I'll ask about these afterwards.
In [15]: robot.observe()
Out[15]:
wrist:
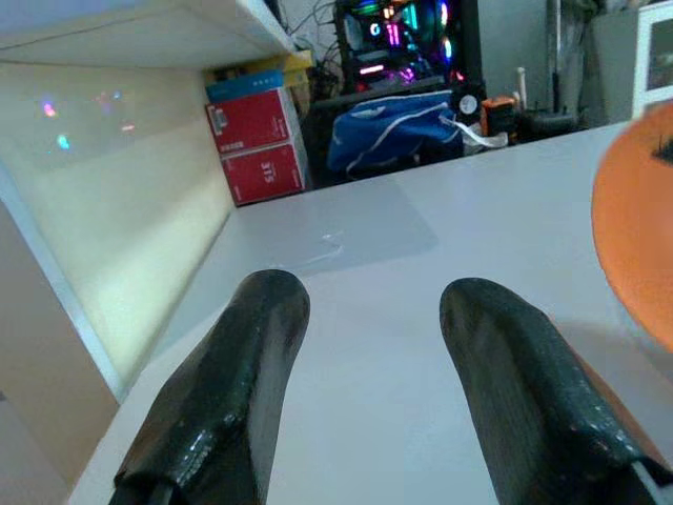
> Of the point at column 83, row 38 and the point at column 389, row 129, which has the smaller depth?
The point at column 83, row 38
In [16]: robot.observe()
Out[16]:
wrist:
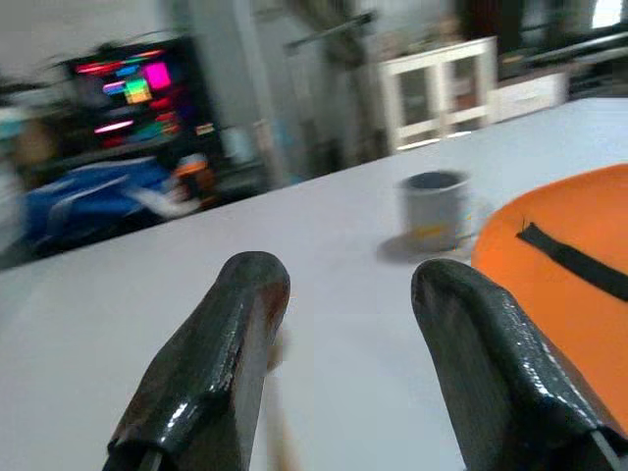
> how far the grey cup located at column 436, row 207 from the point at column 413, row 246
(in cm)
5.7 cm
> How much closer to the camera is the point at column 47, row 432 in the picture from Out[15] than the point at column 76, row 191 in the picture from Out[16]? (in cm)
48.6 cm
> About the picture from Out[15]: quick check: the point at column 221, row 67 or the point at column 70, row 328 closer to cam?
The point at column 70, row 328
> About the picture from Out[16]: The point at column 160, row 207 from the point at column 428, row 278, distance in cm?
86.3 cm
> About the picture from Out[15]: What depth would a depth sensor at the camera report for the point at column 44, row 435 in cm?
36.3 cm
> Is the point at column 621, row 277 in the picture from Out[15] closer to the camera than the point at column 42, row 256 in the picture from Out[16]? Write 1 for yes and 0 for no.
1
